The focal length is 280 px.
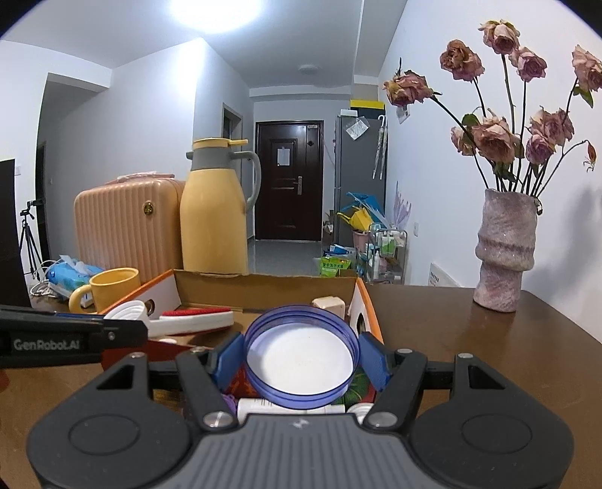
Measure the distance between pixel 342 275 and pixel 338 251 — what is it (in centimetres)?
65.0

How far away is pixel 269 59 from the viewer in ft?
9.43

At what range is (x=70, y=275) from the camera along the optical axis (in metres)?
0.43

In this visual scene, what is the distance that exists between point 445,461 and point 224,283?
45.1 centimetres

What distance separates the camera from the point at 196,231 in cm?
50.5

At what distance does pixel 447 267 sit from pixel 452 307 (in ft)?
2.83

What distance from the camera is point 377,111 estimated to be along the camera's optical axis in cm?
266.7

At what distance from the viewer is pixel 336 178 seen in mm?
2904

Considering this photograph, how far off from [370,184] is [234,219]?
8.577 feet

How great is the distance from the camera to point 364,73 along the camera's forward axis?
292.1 centimetres

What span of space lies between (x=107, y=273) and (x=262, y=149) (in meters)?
4.55

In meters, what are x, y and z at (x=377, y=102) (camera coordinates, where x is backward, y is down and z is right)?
(-2.683, -1.918, 0.852)

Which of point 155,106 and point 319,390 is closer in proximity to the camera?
point 319,390

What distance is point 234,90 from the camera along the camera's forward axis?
3314mm

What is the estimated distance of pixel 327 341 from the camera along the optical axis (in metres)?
0.15

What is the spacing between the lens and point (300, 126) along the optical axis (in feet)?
14.02

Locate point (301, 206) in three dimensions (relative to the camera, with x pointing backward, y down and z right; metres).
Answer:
(-4.627, -1.092, -0.010)

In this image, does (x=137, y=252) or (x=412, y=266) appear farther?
(x=412, y=266)

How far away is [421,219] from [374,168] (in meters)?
1.38

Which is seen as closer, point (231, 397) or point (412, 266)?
point (231, 397)

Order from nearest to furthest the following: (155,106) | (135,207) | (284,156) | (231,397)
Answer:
1. (231,397)
2. (135,207)
3. (155,106)
4. (284,156)

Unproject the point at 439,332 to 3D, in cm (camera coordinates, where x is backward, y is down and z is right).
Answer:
(-40.3, 9.7, 21.9)

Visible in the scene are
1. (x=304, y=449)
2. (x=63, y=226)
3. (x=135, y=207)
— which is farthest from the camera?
(x=63, y=226)
